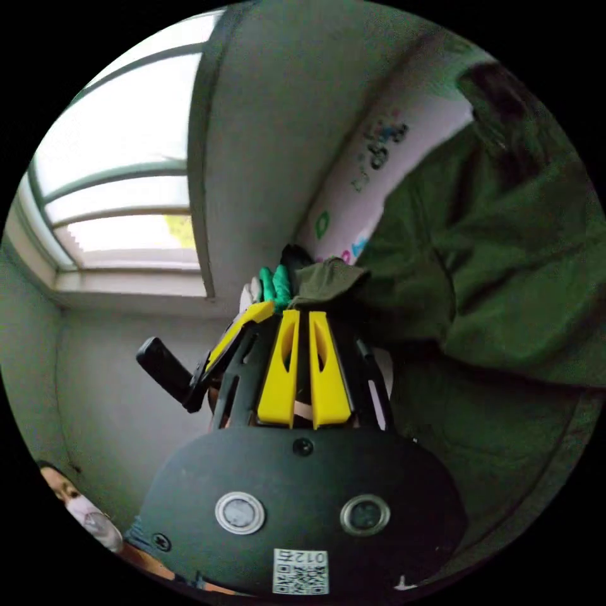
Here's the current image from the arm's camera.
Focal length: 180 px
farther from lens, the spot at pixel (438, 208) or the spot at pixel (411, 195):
The spot at pixel (411, 195).
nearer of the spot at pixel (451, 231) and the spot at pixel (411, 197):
The spot at pixel (451, 231).
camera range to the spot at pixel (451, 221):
120 mm.
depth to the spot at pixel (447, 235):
124 mm.
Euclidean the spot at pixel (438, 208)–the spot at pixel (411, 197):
38 mm.
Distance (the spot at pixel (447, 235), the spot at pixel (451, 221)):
14 mm.
